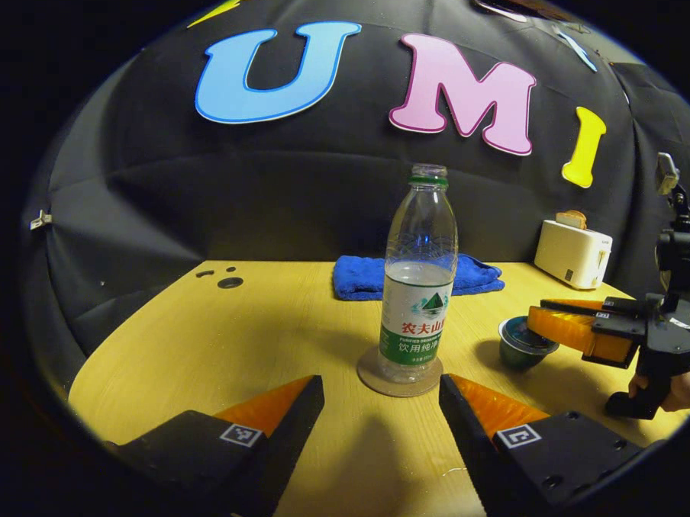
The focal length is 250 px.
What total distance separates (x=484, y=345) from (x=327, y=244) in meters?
0.369

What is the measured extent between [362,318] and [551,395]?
0.280 m

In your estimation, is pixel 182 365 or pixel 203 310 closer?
pixel 182 365

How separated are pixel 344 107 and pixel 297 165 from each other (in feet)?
0.489

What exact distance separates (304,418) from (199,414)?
5.5cm

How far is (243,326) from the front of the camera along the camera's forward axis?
0.308 metres

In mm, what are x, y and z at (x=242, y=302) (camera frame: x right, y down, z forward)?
(-170, 79, 371)

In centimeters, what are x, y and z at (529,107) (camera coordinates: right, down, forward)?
(41.3, -42.3, 34.0)

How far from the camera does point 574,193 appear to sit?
1.447 feet

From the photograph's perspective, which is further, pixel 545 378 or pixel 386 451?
pixel 545 378

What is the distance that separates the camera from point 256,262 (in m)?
0.529

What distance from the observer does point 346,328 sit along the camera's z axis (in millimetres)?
317

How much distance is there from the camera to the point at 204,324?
0.303m

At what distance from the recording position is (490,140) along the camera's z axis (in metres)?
0.388

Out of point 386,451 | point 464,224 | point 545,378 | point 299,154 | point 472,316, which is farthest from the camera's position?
point 464,224

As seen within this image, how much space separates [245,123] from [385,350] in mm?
468

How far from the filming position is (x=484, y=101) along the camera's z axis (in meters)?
0.344

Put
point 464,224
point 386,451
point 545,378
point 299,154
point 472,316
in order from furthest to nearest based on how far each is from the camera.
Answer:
point 464,224 > point 299,154 > point 472,316 > point 545,378 > point 386,451

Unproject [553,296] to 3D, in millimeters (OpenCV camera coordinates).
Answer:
(449, 90, 381)

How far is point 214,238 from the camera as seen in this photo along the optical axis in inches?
19.33

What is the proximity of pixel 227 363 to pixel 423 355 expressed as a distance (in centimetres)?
21.4

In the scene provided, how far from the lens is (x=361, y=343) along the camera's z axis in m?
0.284

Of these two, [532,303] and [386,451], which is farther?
[532,303]
